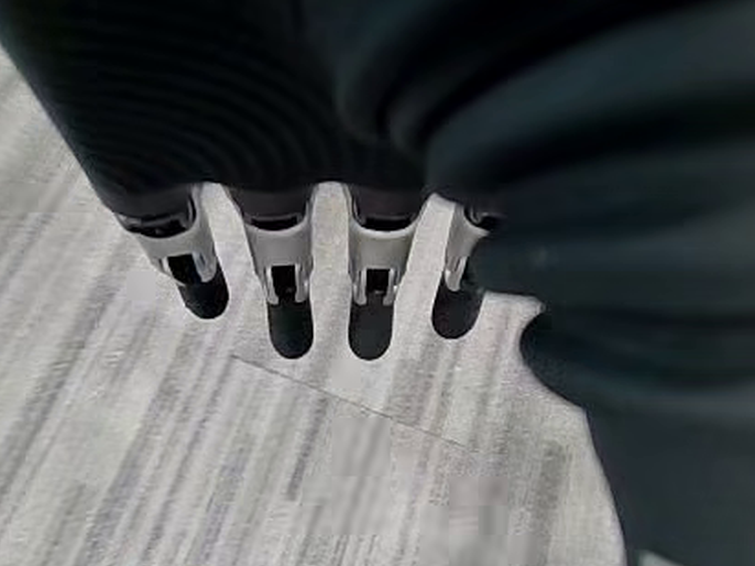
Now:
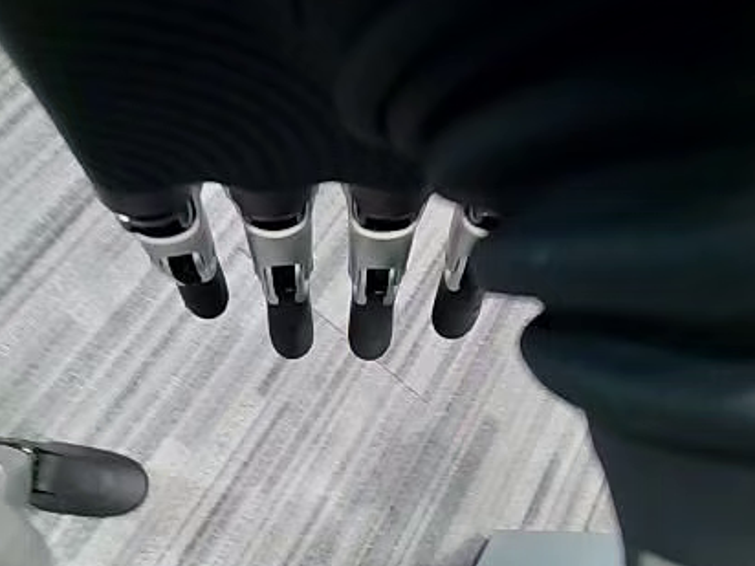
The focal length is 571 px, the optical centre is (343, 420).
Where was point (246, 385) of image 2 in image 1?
[273, 494]
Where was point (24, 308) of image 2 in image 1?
[32, 487]
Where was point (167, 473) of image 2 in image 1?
out of view
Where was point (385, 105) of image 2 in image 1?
on the gripper
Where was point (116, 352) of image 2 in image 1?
[131, 502]
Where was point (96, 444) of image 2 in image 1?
out of view
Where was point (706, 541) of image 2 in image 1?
on the gripper
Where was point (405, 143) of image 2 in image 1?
on the gripper
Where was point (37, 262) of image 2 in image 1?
[34, 437]
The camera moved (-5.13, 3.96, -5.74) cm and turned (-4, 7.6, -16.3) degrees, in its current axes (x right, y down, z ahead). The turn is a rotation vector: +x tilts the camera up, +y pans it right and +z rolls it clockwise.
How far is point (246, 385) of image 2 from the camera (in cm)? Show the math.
In image 1: (273, 494)
Lens distortion: small
With the camera's turn undone = (273, 494) rotated by (4, -7.6, 16.3) degrees = (183, 422)
Disparity in x = 183 - 246 = -63 px
Pixels from centre = 183 - 343 = -160 px
Depth = (focal length * move right - pixels from centre * move ahead) / disparity = (571 * (-5.13) - (-160) * (-5.74)) / (-63) = (-2929.23 - 918.4) / (-63) = -3847.63 / (-63) = 61.1 cm
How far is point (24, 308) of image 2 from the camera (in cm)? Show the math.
In image 1: (32, 487)
Lens distortion: small
With the camera's turn undone = (32, 487) rotated by (4, -7.6, 16.3) degrees = (-75, 342)
Disparity in x = -75 - 24 = -99 px
Pixels from centre = -75 - 343 = -418 px
Depth = (focal length * move right - pixels from centre * move ahead) / disparity = (571 * (-5.13) - (-418) * (-5.74)) / (-99) = (-2929.23 - 2399.32) / (-99) = -5328.55 / (-99) = 53.8 cm
